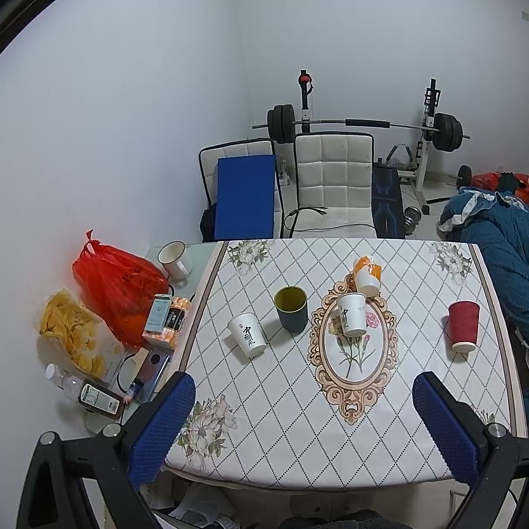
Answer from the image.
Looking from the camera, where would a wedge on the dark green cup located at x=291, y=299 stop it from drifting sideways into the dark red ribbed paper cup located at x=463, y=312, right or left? Right
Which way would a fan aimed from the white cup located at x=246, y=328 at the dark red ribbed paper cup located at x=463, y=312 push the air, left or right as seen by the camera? Right
